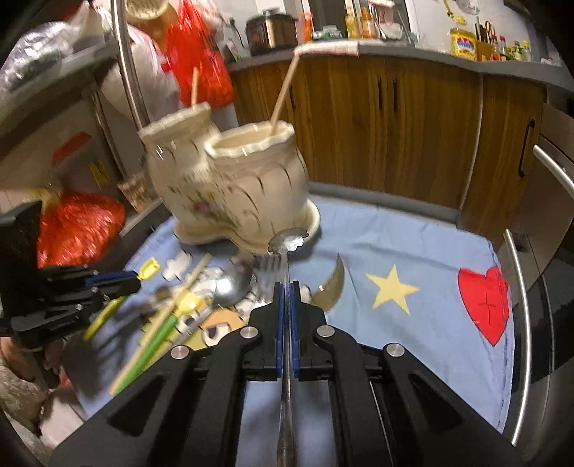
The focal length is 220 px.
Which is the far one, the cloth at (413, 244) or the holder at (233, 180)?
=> the cloth
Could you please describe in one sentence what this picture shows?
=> A black gripper reaches over a blue cloth decorated with a yellow star and a red heart, where assorted utensils lie near cream-coloured flower-patterned containers, with wooden cabinets behind.
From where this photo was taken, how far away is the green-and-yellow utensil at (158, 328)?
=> approximately 17.4 centimetres
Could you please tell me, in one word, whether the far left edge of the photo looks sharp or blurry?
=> Blurry
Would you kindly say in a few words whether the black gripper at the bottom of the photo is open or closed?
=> It looks closed.
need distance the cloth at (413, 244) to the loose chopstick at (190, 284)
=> approximately 23.6 centimetres
